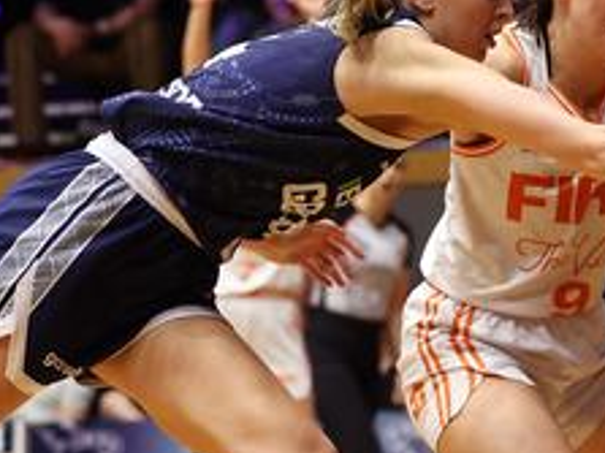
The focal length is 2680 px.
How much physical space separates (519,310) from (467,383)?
0.63 feet

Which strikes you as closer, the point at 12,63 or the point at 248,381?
the point at 248,381

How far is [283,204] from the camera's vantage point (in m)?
4.66

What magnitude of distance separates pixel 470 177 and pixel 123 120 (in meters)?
0.65

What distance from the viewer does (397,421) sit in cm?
1186

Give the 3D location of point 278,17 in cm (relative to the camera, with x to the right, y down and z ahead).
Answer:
(-11, -98, 1258)

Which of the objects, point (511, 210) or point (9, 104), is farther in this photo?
point (9, 104)

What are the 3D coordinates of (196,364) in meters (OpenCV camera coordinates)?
(-0.18, 0.24, 4.61)

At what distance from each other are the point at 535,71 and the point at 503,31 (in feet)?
0.32

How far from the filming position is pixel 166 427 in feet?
15.4

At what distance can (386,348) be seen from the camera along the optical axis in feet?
38.2

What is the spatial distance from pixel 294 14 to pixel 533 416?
8010 mm

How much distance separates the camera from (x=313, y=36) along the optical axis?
465 cm

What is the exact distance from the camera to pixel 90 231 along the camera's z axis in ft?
15.3

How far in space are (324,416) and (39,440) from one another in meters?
2.28

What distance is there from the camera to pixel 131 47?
13066mm

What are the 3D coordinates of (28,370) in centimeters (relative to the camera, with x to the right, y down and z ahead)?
(-48, 25, 468)

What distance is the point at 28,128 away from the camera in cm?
1350

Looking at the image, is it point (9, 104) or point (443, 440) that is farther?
point (9, 104)

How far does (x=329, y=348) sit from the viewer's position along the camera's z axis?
10513 millimetres

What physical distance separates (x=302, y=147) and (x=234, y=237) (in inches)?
9.7
